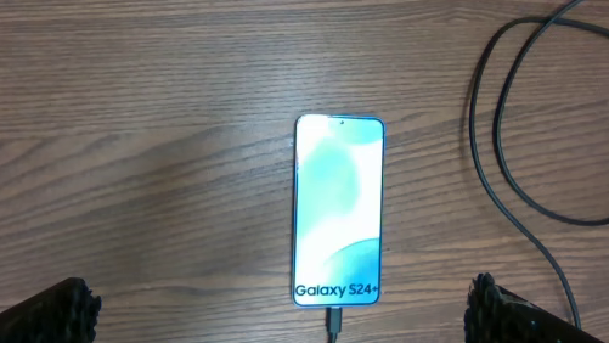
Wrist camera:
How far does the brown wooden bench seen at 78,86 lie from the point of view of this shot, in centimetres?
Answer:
I'd say 29.6cm.
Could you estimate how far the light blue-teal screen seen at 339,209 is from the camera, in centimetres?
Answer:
33.2cm from the camera.
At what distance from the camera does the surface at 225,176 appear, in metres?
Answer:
It's roughly 0.320m from the lens.
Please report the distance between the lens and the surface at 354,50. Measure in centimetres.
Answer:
33.8cm.
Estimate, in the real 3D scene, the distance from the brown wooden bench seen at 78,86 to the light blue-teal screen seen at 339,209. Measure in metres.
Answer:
roughly 0.229m
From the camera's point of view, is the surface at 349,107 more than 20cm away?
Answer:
Yes.
